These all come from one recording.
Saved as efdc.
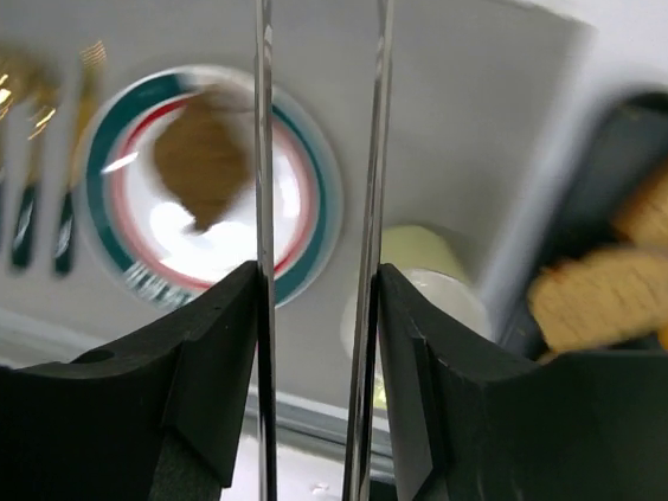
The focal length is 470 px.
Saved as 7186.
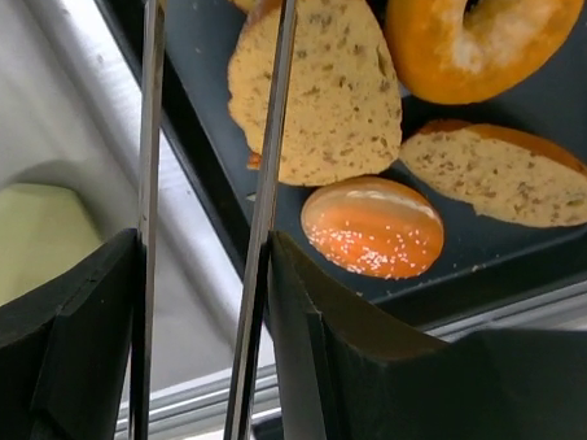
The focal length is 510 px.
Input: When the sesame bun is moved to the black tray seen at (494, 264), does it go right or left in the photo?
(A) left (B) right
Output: (B) right
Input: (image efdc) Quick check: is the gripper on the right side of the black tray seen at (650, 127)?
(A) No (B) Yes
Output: (A) No
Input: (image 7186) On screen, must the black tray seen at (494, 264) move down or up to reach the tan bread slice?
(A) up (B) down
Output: (A) up
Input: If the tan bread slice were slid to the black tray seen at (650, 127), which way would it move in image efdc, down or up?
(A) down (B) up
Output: (B) up
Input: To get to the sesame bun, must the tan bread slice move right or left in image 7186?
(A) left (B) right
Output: (A) left
